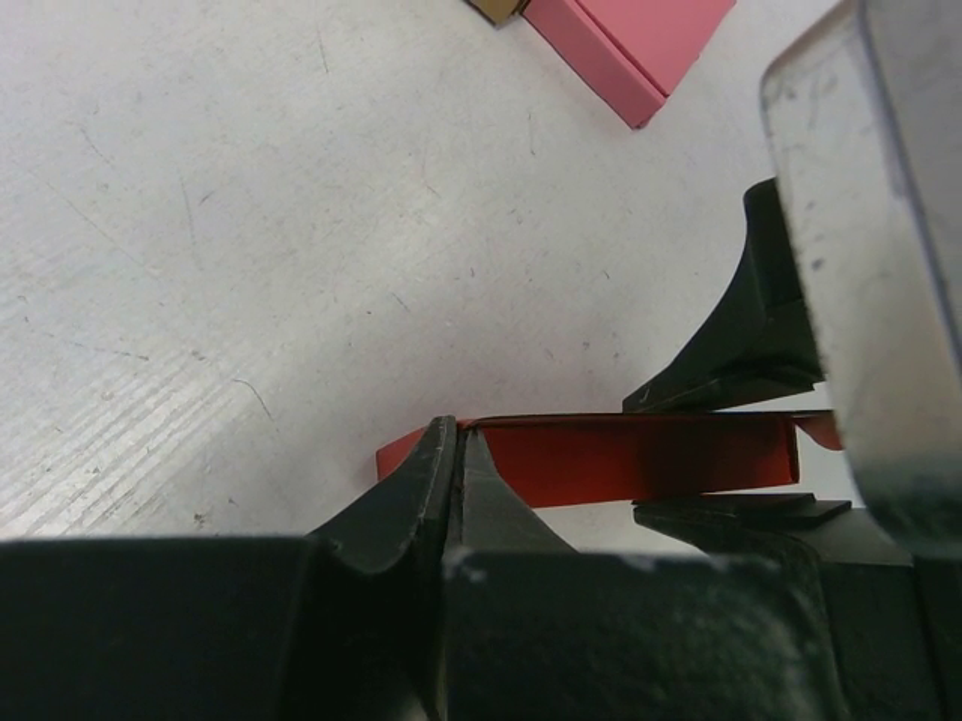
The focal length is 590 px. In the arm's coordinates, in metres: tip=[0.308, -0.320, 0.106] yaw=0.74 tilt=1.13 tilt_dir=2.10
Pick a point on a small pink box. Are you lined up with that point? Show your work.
Small pink box: at (633, 48)
Spot straight below the gripper: (372, 452)
Gap right in the image: about 0.109 m
Gap up in the image: about 0.194 m
Image right, in the arm's axes = (cos(yaw), sin(yaw)) = (cos(0.74), sin(0.74)) = (0.738, 0.674)
Image up, in the arm's axes = (-sin(yaw), cos(yaw)) = (-0.674, 0.738)
Move = gap right * image right + gap up * image up = 0.109 * (0.738, 0.674) + 0.194 * (-0.674, 0.738) = (-0.050, 0.217) m
New position = tip + move = (0.308, -0.320) + (-0.050, 0.217) = (0.258, -0.103) m
Distance to move = sqrt((-0.050)^2 + 0.217^2) = 0.223 m
Lined up (within 0.02 m)? 0.223 >= 0.02, so no
